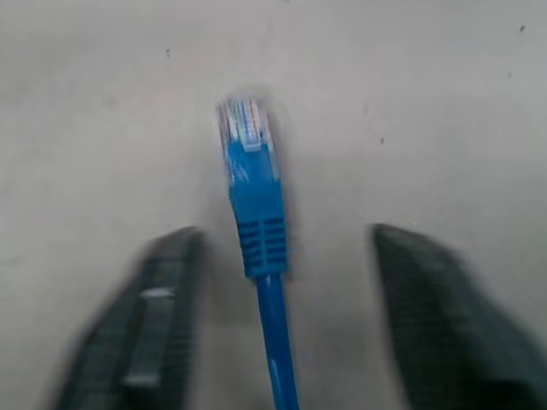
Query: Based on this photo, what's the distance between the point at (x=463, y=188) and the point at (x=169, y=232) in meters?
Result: 0.070
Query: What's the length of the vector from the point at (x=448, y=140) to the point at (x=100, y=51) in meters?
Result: 0.088
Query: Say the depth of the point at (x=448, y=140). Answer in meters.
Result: 0.114
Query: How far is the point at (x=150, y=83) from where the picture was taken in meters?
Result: 0.107
